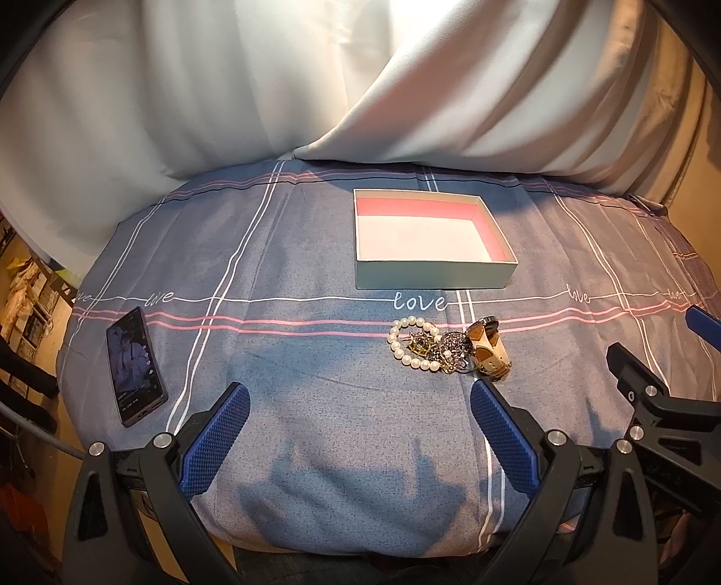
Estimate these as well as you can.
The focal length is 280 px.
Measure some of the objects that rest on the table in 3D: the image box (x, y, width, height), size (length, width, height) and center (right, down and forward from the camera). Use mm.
- brown leather watch: [465, 316, 46, 65]; [56, 53, 35]; [132, 53, 250] mm

